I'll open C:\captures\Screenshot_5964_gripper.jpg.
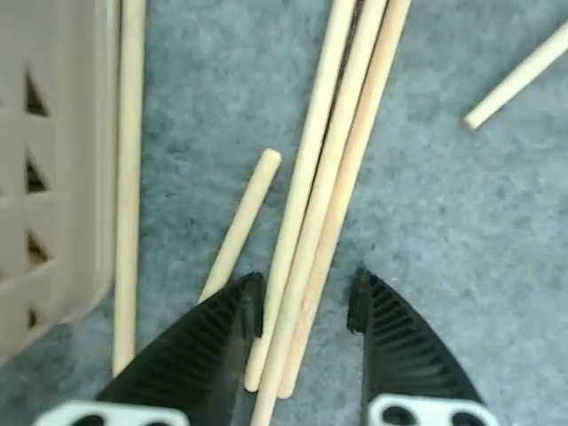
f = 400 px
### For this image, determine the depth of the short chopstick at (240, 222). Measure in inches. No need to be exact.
5 inches

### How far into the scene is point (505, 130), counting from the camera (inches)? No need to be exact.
5 inches

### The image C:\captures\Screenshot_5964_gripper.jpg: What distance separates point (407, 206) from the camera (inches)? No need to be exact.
5 inches

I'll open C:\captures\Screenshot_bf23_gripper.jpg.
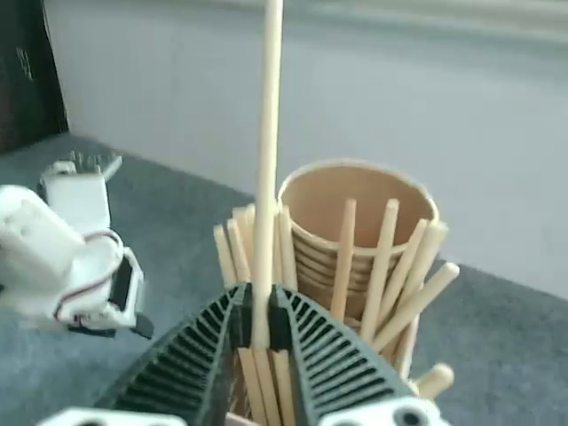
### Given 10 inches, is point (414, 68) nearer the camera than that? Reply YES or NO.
NO

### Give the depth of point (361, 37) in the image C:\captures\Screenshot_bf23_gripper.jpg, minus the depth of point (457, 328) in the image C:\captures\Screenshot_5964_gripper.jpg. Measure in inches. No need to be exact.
11 inches

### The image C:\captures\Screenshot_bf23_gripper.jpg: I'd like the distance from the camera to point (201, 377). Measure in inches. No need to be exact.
3 inches

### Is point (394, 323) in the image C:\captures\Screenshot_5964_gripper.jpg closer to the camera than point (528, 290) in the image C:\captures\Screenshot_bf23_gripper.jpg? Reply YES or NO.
YES

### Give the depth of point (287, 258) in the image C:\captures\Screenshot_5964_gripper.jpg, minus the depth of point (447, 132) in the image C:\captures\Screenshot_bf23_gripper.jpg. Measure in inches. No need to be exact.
-11 inches

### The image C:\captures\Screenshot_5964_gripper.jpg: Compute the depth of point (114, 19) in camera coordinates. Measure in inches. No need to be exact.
4 inches

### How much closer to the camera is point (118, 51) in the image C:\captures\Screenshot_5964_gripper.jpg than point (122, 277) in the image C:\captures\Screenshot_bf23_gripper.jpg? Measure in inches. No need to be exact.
5 inches

